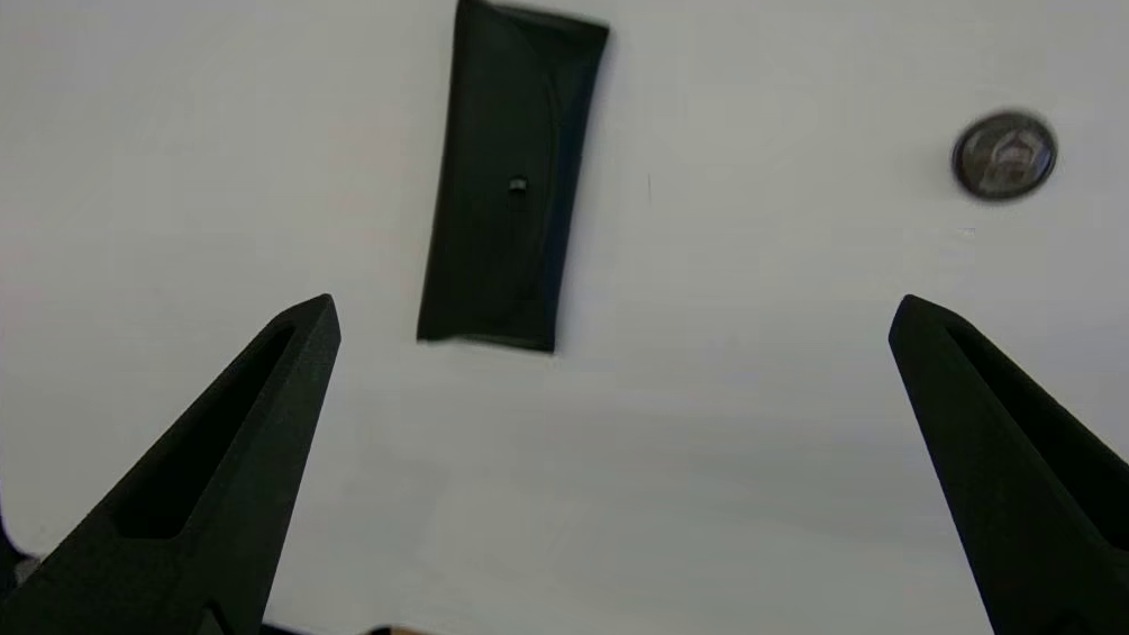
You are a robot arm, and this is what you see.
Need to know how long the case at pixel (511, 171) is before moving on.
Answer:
Around 0.166 metres, longest side.
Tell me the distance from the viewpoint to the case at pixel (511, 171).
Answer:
It's roughly 0.351 metres from the lens.
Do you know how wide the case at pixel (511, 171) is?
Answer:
0.067 metres or so.
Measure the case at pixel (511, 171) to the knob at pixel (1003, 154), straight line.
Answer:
The distance is about 0.210 metres.
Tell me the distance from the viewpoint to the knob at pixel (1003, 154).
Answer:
About 0.289 metres.
